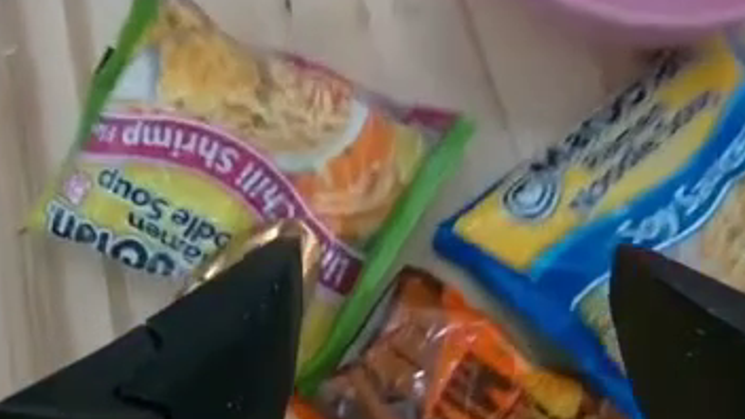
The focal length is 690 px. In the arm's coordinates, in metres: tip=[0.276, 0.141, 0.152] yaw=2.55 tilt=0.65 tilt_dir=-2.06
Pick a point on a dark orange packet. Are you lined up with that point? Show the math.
Dark orange packet: pixel (458, 403)
Going straight down, the gripper lands at: (456, 320)
Gap right in the picture ≈ 0.000 m
Gap up in the picture ≈ -0.027 m
Picture right, in the arm's axes = (cos(yaw), sin(yaw)) = (cos(2.55), sin(2.55)) = (-0.830, 0.558)
Picture up, in the arm's axes = (-sin(yaw), cos(yaw)) = (-0.558, -0.830)
Move = gap right * picture right + gap up * picture up = 0.000 * (-0.830, 0.558) + (-0.027) * (-0.558, -0.830) = (0.015, 0.022) m
Target = tip + move = (0.276, 0.141) + (0.015, 0.022) = (0.291, 0.163) m
Length of the move = sqrt(0.015^2 + 0.022^2) = 0.027 m
Lined up (within 0.02 m)? 0.027 >= 0.02, so no
